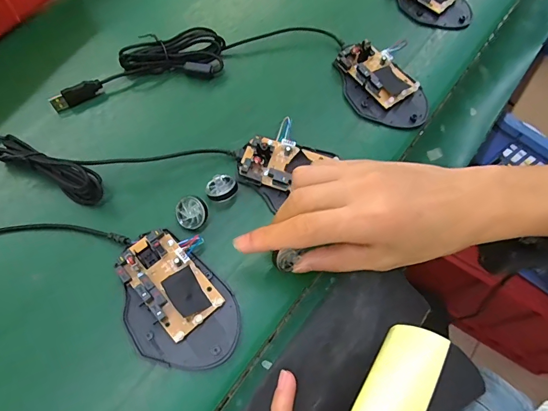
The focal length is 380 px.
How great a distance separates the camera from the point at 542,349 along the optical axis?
872 millimetres

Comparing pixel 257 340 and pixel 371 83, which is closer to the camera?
pixel 257 340

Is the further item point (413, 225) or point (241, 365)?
point (241, 365)

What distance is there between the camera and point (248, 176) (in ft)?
1.050

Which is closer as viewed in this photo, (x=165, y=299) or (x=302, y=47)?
(x=165, y=299)

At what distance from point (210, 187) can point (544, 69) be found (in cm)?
82.0

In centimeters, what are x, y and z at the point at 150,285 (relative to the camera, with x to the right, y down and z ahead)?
(-9.0, 5.8, 27.6)

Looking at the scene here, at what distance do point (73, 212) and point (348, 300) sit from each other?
230 millimetres

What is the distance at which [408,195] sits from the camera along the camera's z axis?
0.775ft

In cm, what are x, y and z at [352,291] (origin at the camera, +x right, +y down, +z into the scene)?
(5.9, 6.5, 28.9)

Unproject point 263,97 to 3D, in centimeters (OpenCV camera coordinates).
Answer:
(-1.0, -10.7, 38.0)

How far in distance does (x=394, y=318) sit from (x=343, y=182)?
0.394 ft

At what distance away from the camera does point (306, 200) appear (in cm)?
25.2

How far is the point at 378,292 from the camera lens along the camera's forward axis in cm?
29.5

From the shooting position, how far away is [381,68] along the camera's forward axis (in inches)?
15.27

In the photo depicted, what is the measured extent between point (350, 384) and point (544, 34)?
0.425 meters

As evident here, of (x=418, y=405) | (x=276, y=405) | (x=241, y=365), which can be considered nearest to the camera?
(x=418, y=405)

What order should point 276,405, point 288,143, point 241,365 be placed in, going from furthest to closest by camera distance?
point 288,143 → point 241,365 → point 276,405

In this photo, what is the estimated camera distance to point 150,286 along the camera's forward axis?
276 mm

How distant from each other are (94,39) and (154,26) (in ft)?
0.228

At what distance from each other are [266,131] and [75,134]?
0.171 metres

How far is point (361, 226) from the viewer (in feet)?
0.751

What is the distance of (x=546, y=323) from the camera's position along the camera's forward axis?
0.793 m
